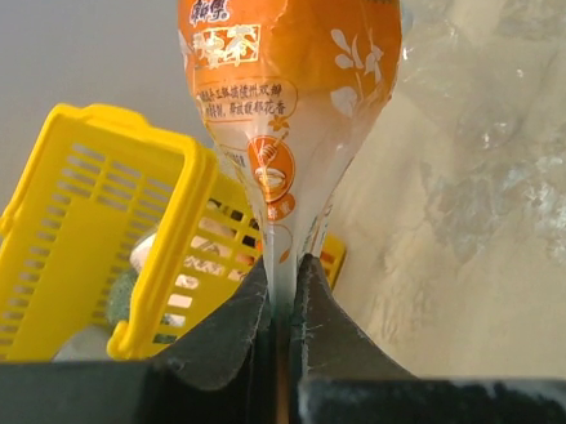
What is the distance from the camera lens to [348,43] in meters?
0.10

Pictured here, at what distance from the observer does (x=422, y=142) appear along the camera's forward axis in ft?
1.69

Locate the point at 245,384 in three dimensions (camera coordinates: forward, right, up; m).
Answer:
(0.062, -0.004, -0.021)

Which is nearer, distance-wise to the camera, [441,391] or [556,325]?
[441,391]

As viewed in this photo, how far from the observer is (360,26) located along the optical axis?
0.319 feet

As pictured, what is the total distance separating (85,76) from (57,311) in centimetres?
29.1

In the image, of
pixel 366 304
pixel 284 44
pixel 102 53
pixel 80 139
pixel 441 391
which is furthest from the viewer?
pixel 102 53

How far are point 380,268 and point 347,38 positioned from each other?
0.43m

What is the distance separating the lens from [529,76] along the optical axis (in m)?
0.45

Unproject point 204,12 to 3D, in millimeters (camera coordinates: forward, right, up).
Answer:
(94, -15, 38)

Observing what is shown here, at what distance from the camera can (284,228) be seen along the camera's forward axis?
0.314 feet

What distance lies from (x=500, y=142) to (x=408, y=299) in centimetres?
17.3

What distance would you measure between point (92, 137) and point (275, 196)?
0.55 m

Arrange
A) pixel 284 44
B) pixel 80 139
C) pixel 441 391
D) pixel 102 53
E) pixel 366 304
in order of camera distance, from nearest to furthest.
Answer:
pixel 441 391 < pixel 284 44 < pixel 366 304 < pixel 80 139 < pixel 102 53

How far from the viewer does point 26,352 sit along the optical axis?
61.5 cm

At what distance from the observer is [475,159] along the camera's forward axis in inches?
18.44

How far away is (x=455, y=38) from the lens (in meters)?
0.52

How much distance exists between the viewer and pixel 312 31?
3.50 inches

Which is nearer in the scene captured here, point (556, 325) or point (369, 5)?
point (369, 5)

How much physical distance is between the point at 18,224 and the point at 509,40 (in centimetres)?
55.9

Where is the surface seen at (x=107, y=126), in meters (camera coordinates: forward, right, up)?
(0.479, -0.164, 0.081)

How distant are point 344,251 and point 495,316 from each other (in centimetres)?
17.4

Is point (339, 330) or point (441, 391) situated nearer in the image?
point (441, 391)
